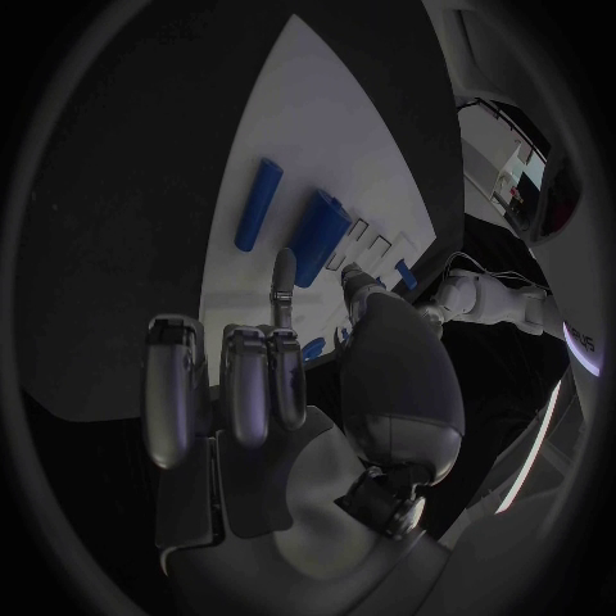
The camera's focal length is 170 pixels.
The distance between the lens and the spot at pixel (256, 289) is 159 mm.
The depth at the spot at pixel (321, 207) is 107 mm.
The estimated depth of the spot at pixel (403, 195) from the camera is 156 mm.
